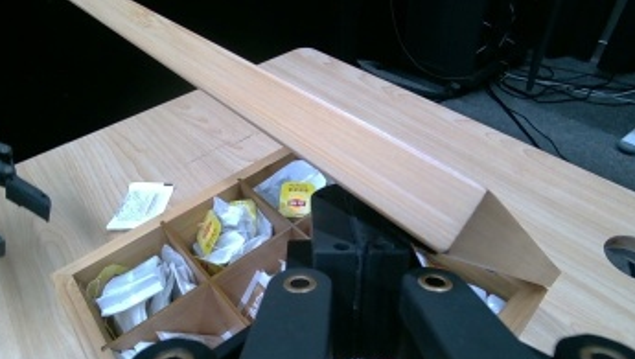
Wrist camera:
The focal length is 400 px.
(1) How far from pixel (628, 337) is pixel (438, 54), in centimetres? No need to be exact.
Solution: 151 centimetres.
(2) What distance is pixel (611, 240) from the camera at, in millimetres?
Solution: 364 millimetres.
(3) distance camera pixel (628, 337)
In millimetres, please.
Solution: 292 millimetres.
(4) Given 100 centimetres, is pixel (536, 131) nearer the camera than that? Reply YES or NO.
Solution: NO.
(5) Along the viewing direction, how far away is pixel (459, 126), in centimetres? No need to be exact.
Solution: 50 centimetres.
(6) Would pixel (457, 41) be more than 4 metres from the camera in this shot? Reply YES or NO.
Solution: NO.
